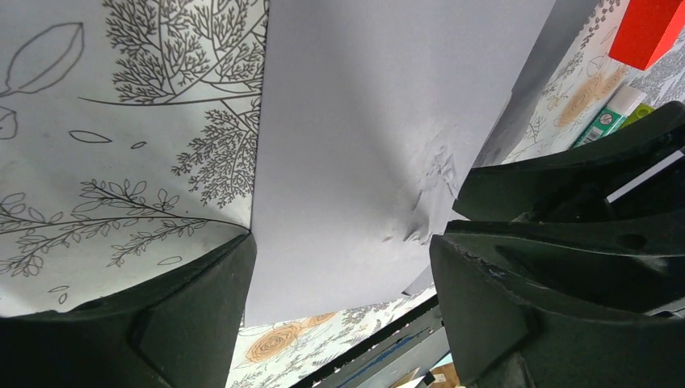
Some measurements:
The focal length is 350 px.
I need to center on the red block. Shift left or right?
Right.
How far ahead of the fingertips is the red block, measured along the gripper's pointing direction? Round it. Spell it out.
Thirteen centimetres.
